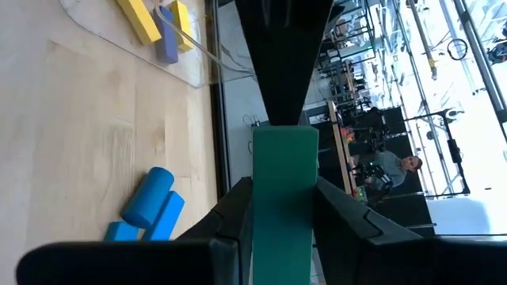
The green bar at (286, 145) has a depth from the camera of 0.09 m.
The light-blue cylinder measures 0.03 m across.
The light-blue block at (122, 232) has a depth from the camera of 0.24 m.
